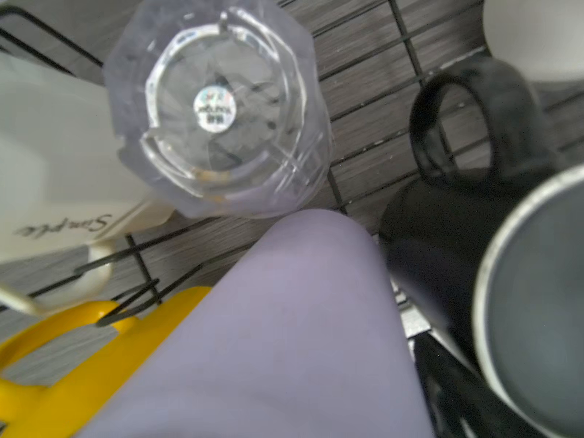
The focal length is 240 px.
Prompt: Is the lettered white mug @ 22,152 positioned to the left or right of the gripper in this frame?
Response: left

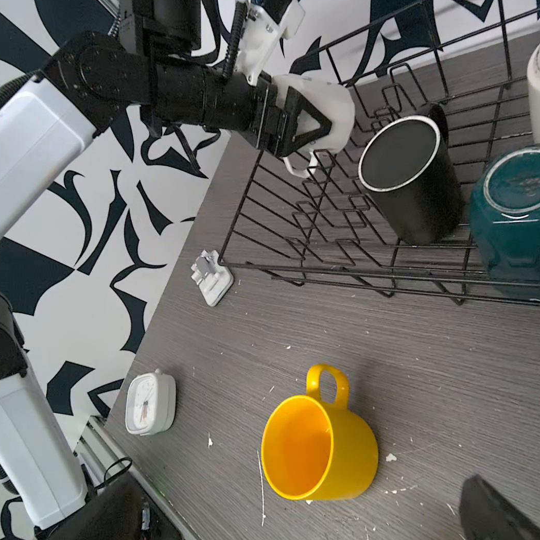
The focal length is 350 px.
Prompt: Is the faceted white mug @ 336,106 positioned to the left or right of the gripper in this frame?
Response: right

